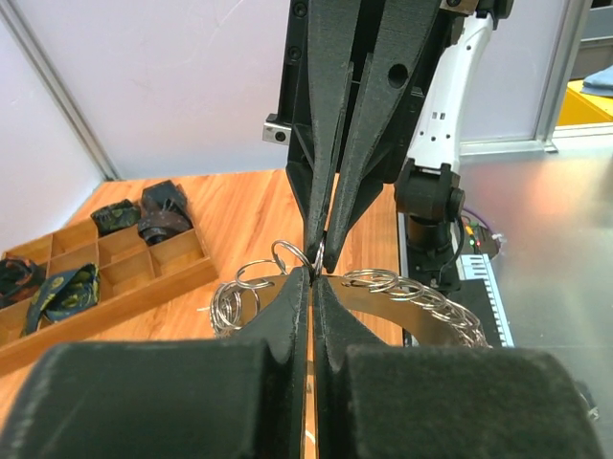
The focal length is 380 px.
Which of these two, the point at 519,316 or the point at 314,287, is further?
the point at 519,316

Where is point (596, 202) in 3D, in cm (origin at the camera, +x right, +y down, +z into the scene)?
(46.6, -5.0, 60.7)

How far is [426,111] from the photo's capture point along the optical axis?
18.86 inches

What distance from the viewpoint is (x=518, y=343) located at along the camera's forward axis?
452 millimetres

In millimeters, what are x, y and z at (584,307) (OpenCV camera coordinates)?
(349, 96, 474)

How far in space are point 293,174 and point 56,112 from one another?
34.76 inches

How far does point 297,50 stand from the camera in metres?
0.171

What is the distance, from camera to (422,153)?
0.486 meters

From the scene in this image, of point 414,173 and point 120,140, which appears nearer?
point 414,173

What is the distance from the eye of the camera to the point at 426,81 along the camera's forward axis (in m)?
0.177

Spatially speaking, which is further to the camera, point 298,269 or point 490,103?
point 490,103

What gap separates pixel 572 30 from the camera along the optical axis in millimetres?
619

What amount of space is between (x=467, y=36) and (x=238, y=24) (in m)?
0.435

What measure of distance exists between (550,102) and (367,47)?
0.728 m

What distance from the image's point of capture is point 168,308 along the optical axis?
58.6 cm

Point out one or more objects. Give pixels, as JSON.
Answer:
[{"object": "keyring", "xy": [421, 293]}]

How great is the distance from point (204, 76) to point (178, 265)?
0.397 m

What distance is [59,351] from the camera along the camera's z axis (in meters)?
0.034
